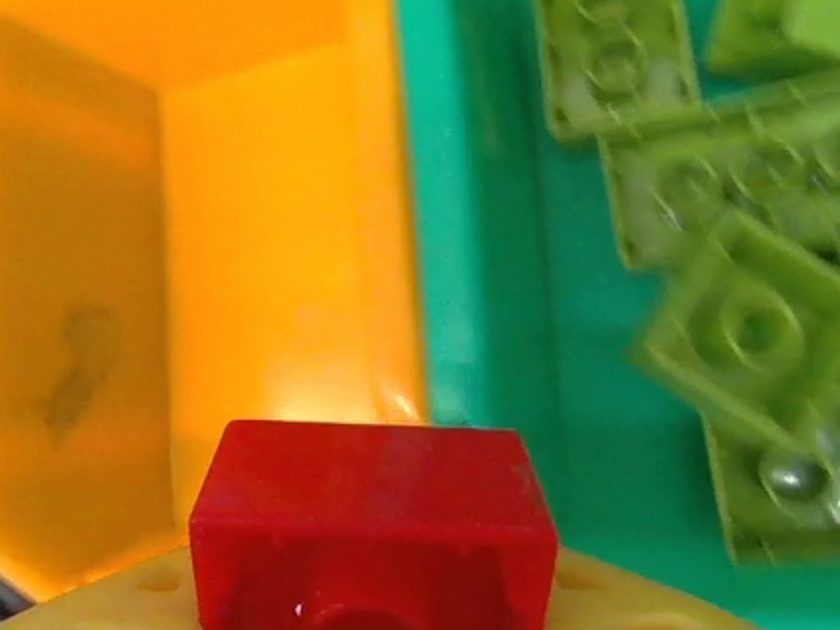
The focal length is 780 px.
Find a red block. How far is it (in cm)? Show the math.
Position in the image: (375, 561)
Endpoints: (199, 591), (549, 591)
Apparent span = 549 - 199 = 350 px
Physical span ≈ 2.9 cm
Distance = focal length · physical span / apparent span = 780 · 2.9 / 350 = 6.5 cm
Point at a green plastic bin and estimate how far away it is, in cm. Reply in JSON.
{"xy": [533, 306], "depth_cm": 18.0}
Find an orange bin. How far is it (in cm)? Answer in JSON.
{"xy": [177, 224], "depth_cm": 25.3}
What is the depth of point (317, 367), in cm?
22.8
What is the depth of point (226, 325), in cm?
24.2
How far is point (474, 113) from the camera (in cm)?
14.4
